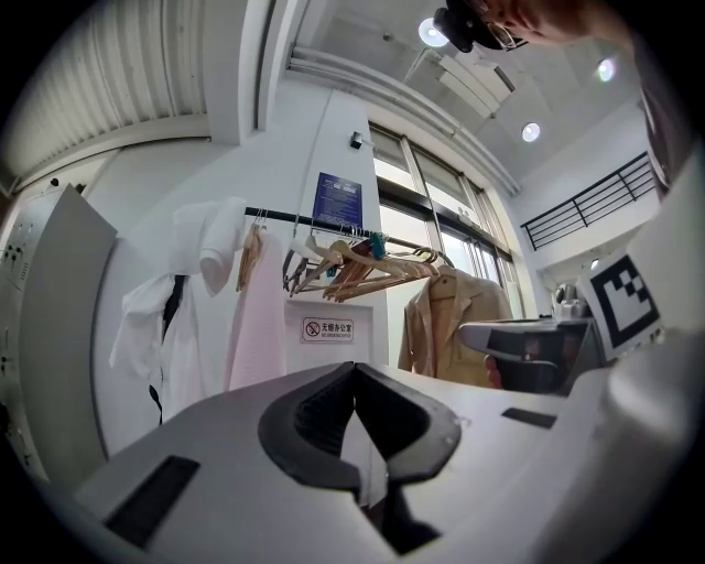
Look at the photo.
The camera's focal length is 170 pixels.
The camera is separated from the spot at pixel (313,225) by 19.9 inches.
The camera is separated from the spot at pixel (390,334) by 36.9 inches.
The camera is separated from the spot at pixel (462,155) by 105.4 inches.
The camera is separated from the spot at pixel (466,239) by 83.5 inches.
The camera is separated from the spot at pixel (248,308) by 7.5 inches.
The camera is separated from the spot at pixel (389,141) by 95.2 inches.
